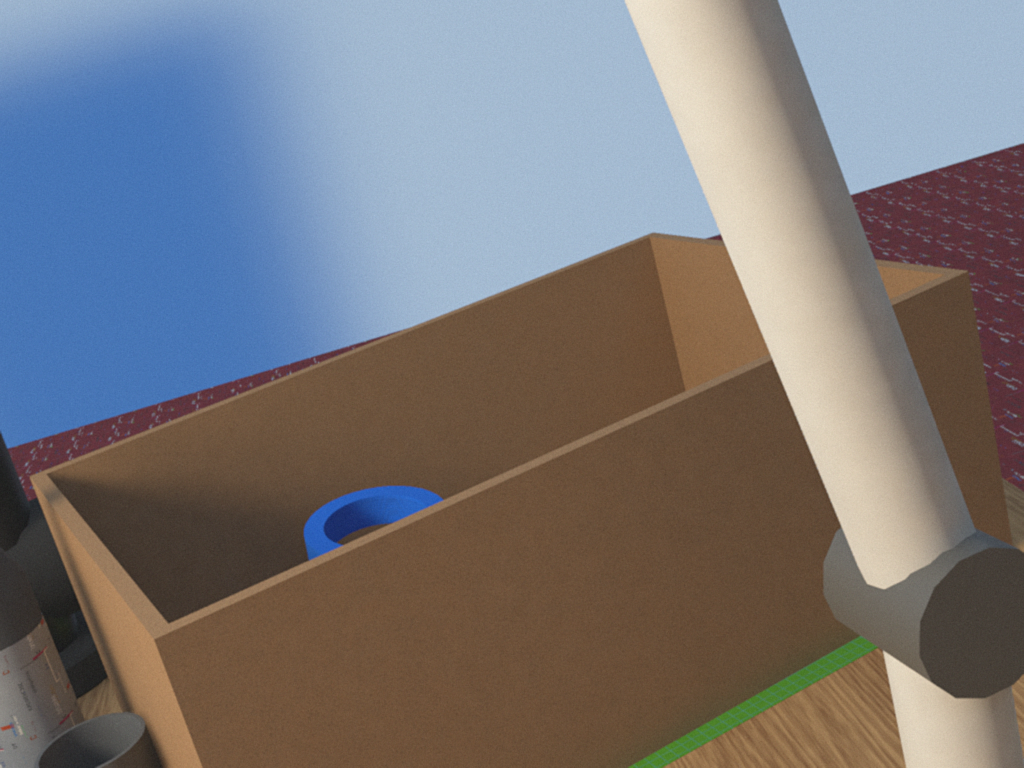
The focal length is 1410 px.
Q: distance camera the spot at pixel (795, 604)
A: 0.962 meters
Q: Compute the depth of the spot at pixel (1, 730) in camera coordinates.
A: 0.988 meters
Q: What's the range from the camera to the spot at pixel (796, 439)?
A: 0.939 meters
